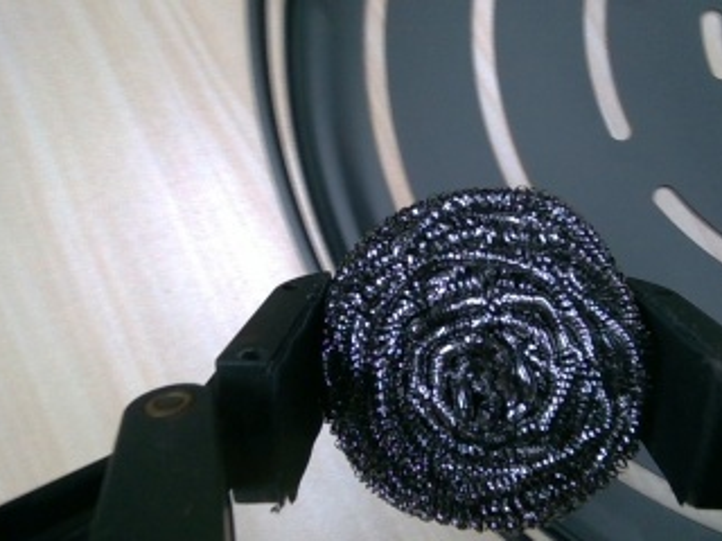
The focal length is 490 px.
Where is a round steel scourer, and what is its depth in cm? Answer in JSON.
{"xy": [483, 346], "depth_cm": 6.8}
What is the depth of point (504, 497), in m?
0.072
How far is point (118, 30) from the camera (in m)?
0.194
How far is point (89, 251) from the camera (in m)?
0.190
